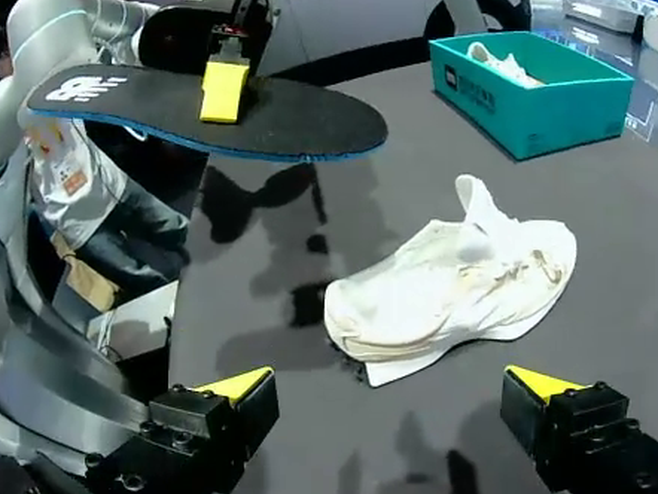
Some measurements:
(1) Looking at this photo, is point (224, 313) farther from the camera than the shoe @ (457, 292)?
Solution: Yep.
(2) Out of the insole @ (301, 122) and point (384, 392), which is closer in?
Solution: insole @ (301, 122)
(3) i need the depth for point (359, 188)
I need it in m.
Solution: 0.517
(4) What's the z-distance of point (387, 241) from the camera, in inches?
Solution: 16.6
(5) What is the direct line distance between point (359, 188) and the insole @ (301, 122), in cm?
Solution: 34.0
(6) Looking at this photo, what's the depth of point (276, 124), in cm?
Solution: 17.6
